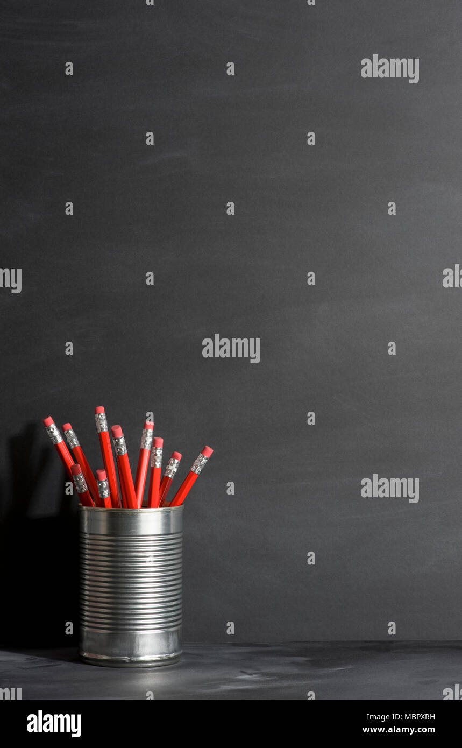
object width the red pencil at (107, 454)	7 mm.
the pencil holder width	70 mm.
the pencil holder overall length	108 mm.
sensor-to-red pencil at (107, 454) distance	819 mm.
